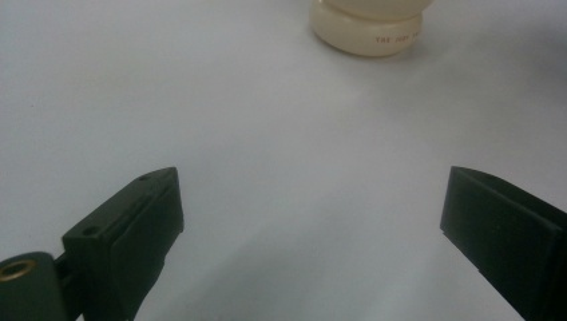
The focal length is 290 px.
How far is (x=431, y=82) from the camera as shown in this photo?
0.786 feet

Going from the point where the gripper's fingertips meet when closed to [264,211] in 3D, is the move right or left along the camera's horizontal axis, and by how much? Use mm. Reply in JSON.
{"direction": "left", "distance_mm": 20}

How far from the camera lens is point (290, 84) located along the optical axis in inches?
8.74

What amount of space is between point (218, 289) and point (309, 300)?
4.0 cm

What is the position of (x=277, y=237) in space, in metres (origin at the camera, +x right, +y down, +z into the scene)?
(-0.003, 0.038, 0.144)

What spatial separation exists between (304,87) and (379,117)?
6.0 centimetres

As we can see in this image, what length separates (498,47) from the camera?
11.35 inches

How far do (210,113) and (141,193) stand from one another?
0.129m

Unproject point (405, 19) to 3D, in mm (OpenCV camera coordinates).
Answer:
(98, -113, 231)

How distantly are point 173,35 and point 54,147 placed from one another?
13.9 cm

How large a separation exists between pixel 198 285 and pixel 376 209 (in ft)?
0.320

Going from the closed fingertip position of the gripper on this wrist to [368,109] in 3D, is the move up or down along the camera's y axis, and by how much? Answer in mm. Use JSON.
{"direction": "up", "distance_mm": 45}

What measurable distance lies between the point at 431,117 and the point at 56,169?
9.50 inches

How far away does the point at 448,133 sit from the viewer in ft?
0.662

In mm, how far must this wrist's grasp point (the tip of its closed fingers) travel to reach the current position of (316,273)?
50

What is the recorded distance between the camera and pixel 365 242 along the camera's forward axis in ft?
0.478

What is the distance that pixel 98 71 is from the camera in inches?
8.45

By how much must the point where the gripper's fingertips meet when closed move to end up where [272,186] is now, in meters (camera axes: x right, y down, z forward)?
(-0.016, 0.007, 0.049)

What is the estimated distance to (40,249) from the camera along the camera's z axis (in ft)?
0.429

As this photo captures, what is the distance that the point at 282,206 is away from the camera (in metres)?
0.155

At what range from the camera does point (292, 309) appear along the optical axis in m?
0.124

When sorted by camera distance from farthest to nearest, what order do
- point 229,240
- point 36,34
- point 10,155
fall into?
point 36,34, point 10,155, point 229,240

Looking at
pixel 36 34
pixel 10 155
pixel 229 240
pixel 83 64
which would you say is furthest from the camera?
pixel 36 34

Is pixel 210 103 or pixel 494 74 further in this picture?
pixel 494 74

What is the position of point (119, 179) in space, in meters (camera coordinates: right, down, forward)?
(-0.089, 0.010, 0.157)

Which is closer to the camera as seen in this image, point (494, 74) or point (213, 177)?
point (213, 177)

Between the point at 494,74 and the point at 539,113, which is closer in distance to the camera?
the point at 539,113
